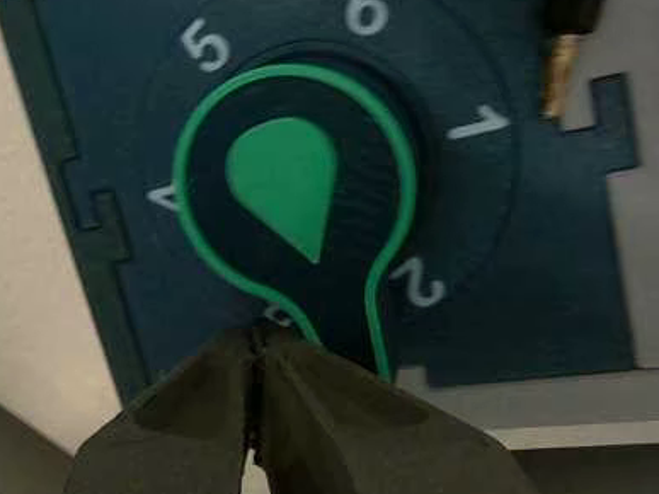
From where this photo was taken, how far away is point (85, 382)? 27.8 cm.
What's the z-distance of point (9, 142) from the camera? 25.2 cm.
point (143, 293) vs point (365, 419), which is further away Point (143, 293).
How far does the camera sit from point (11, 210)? 26.1 cm.
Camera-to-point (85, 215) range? 15.5 cm.
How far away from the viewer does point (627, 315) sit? 14.0 cm.
